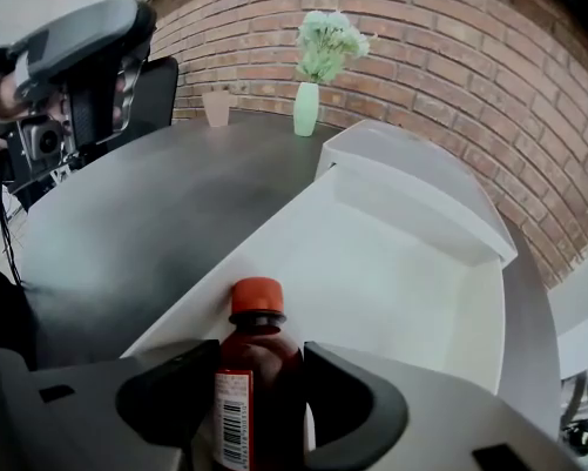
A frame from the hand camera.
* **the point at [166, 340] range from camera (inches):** 2.6
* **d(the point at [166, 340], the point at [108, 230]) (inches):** 8.5
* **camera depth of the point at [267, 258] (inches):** 4.5
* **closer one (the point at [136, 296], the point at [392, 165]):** point at [136, 296]
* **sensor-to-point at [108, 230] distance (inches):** 6.4
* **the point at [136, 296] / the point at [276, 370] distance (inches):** 5.7
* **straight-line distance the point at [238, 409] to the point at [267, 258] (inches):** 3.4
